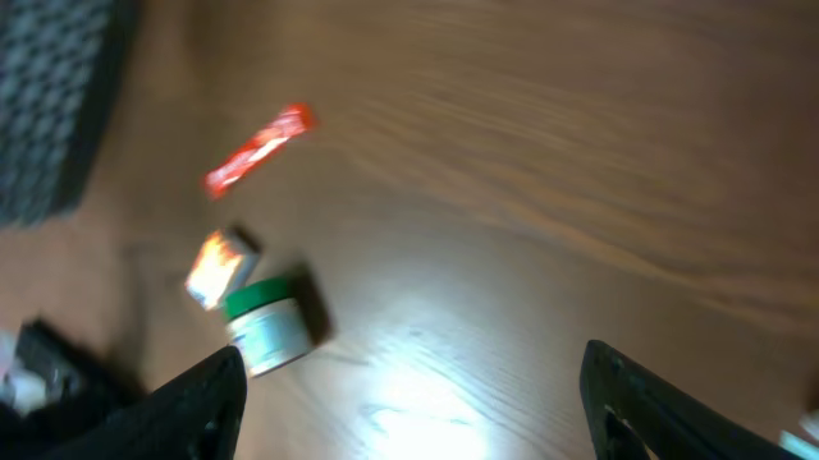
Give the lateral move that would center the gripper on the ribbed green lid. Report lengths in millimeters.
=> 138 left
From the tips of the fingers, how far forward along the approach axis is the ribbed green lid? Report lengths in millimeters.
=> 269
